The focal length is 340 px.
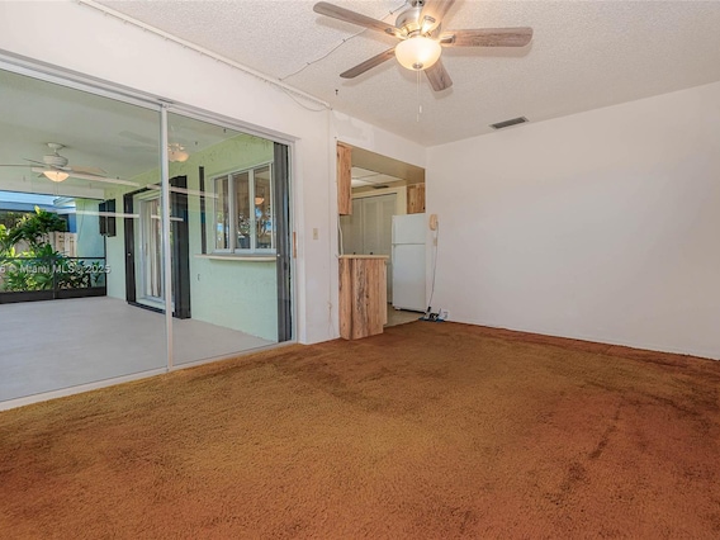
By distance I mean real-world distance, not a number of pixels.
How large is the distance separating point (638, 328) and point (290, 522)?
4261mm

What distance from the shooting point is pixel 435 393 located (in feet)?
8.30

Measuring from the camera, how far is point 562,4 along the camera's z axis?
2.37 meters

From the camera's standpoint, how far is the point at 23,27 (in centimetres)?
208

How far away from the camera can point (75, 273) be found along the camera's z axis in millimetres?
2774

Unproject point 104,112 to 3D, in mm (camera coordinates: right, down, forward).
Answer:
(-2143, -1321, 2829)

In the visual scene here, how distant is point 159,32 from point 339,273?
2.79 meters

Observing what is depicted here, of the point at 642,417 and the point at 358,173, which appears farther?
the point at 358,173

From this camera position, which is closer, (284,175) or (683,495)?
(683,495)

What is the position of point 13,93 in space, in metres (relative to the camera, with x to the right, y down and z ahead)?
(-2.50, -1.27, 2.42)

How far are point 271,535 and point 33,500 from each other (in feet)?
3.43

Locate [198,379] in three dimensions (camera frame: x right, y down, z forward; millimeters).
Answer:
(-1328, 898, 2783)

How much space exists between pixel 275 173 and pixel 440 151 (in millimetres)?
2828

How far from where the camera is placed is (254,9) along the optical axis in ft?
7.84

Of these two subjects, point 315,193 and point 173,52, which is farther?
point 315,193

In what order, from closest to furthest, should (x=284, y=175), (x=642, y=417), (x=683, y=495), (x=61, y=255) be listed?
(x=683, y=495) → (x=642, y=417) → (x=61, y=255) → (x=284, y=175)

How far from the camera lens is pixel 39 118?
8.67 ft

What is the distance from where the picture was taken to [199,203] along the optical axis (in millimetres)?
3537

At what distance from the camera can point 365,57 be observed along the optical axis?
3007 millimetres

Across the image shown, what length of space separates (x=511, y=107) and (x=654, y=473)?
374 cm

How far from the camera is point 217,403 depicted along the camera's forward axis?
2336 mm

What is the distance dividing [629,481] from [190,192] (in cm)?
385

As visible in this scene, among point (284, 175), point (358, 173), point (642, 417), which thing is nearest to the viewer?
point (642, 417)
